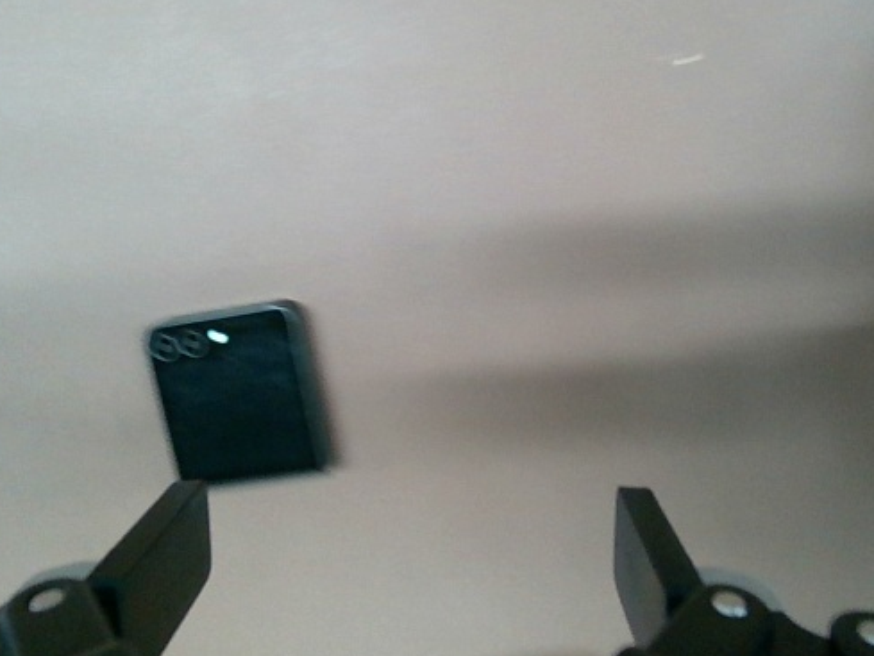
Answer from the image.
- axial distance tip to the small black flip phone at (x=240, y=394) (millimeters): 159
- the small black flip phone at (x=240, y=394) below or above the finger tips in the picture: above
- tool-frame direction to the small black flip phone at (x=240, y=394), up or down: down
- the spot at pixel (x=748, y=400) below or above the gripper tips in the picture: above
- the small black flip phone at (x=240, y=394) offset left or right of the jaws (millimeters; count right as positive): -93
